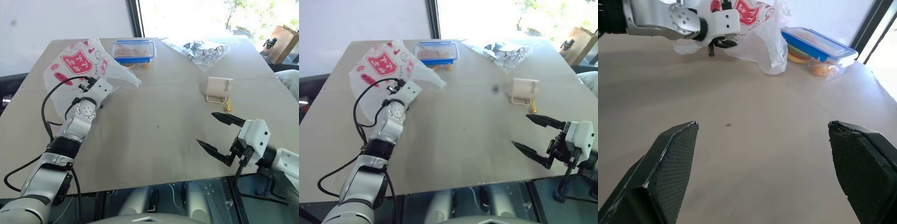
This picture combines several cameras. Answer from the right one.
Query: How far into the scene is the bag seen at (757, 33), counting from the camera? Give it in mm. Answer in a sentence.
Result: Looking through the camera, the bag seen at (757, 33) is about 440 mm away.
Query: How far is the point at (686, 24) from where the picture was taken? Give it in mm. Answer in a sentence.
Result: The distance between the lens and the point at (686, 24) is 320 mm.
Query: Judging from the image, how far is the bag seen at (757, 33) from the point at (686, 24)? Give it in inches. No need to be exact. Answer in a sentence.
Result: distance from the bag seen at (757, 33) to the point at (686, 24) is roughly 7 in
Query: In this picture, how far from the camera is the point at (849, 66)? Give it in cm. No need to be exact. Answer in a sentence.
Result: Measured from the camera, the point at (849, 66) is 62 cm away.
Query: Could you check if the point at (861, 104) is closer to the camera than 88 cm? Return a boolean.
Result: True
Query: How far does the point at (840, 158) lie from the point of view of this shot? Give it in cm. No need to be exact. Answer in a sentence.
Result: The camera is separated from the point at (840, 158) by 9 cm.
